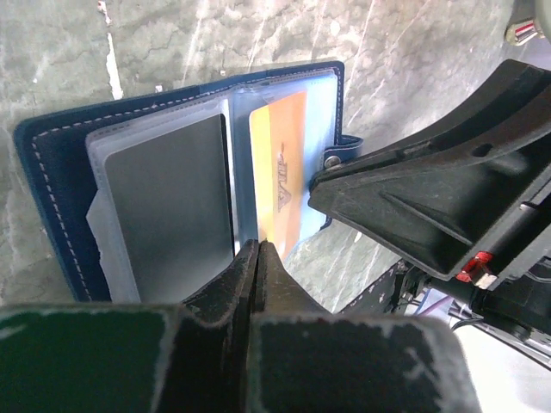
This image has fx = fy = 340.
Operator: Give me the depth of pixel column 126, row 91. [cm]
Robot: About 11.2 centimetres from the camera.
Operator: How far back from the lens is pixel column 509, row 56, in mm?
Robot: Depth: 418 millimetres.
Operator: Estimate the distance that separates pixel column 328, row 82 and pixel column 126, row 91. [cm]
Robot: roughly 9.9 centimetres
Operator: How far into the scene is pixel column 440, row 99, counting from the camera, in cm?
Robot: 30.7 centimetres or so.
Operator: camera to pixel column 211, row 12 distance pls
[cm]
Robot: The camera is 12.4 centimetres from pixel column 211, row 12.
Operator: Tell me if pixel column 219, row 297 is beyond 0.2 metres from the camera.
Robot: nope
